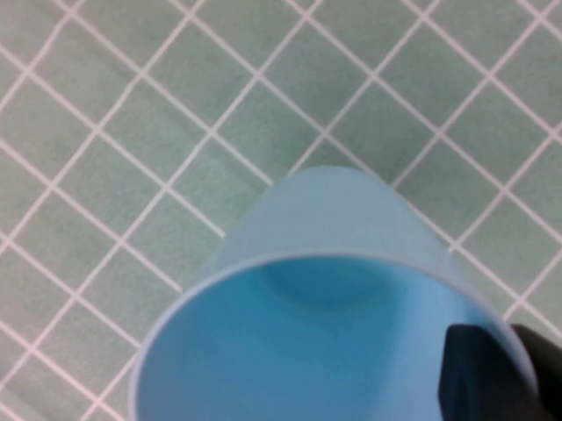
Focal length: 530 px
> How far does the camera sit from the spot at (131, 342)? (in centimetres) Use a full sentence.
The spot at (131, 342) appears at a camera distance of 30.6 cm.
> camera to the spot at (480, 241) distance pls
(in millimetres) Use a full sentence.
The distance between the lens and the spot at (480, 241) is 300 mm.
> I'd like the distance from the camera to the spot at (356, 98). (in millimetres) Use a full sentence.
From the viewpoint of this photo, the spot at (356, 98) is 292 mm away.
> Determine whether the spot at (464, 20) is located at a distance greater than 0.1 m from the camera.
yes
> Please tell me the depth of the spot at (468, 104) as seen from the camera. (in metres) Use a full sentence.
In this image, the depth of the spot at (468, 104) is roughly 0.292 m.
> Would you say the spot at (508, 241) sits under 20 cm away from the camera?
no
